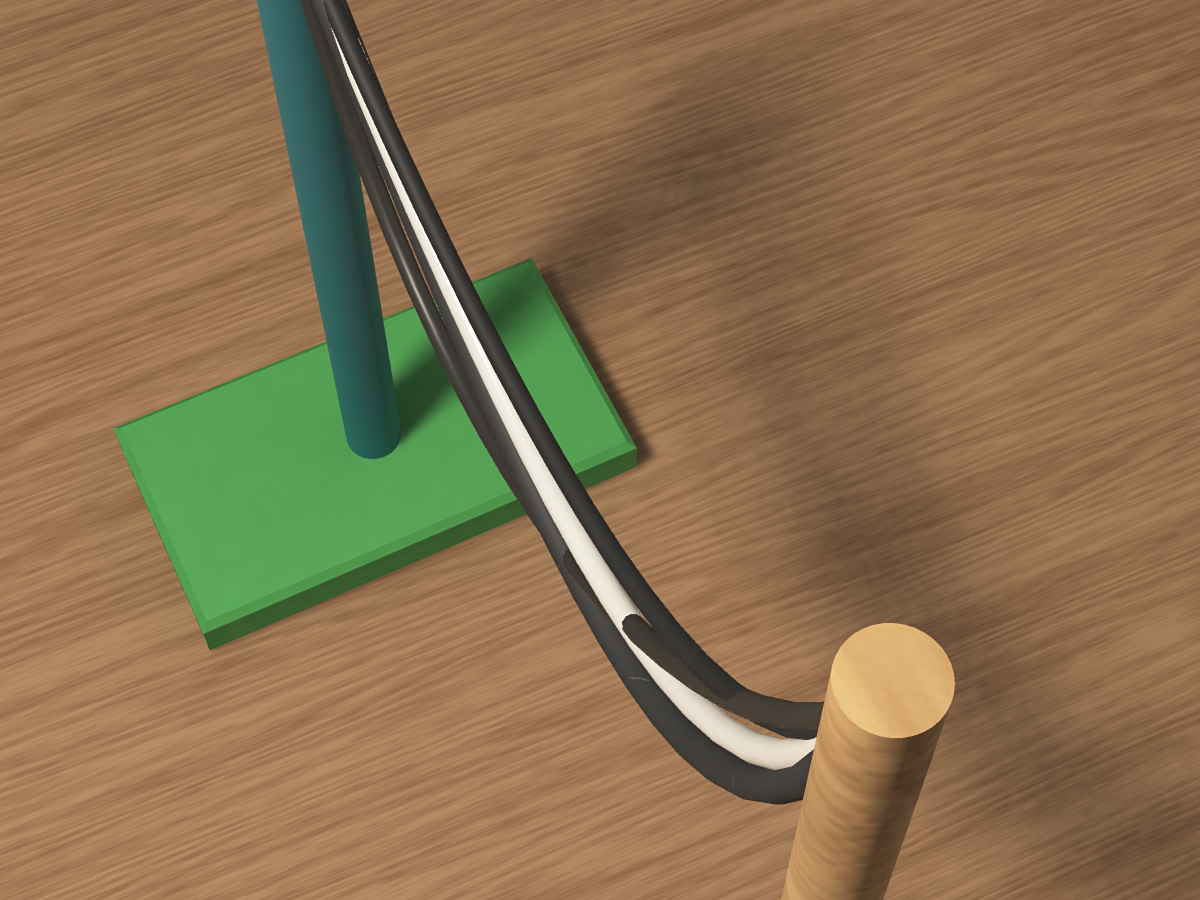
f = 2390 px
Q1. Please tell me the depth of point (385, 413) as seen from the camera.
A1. Somewhere near 624 millimetres.

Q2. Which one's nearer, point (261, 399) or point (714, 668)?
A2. Point (714, 668) is nearer.

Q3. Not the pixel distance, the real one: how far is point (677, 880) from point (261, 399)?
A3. approx 172 millimetres

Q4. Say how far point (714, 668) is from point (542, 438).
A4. Roughly 69 millimetres in a straight line.

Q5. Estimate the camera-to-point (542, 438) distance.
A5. Its depth is about 417 millimetres.

